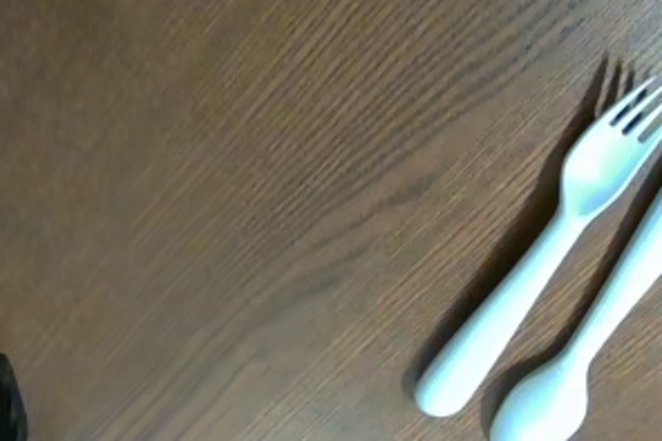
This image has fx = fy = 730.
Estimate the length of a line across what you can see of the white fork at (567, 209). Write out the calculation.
Actual size ≈ 15.4 cm
Edge pixels: (421, 406), (661, 85)
Size in the image = √((661 - 421)² + (406 - 85)²) = 401 px
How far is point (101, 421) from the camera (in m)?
0.304
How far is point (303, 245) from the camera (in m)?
0.274
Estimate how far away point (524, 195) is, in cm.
26.6
